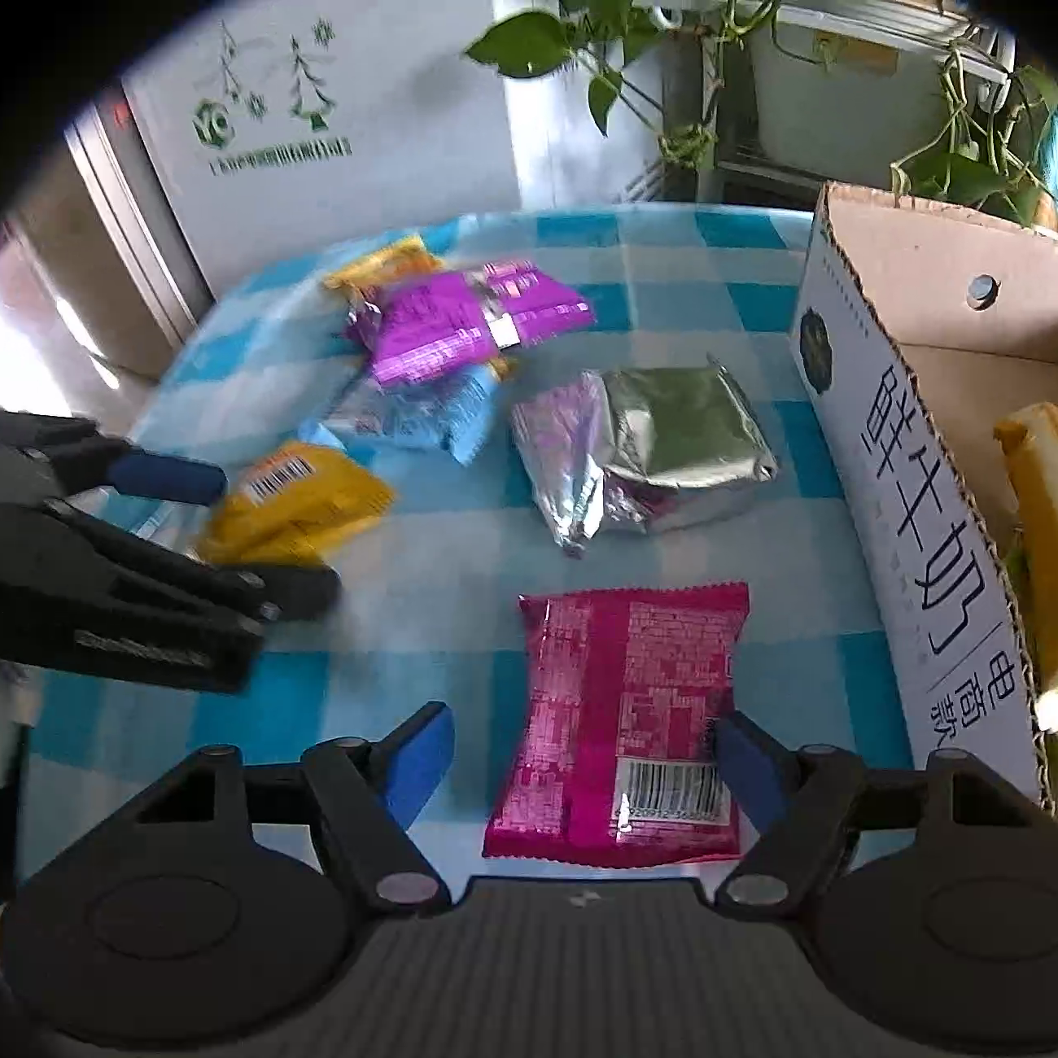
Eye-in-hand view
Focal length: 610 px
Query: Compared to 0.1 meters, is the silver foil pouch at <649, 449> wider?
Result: no
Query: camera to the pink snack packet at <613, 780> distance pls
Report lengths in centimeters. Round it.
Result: 15 centimeters
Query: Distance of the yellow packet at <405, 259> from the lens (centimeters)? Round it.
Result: 32 centimeters
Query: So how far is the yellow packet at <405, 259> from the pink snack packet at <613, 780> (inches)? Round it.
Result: 12 inches
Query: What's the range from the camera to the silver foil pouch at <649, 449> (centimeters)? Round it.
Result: 19 centimeters
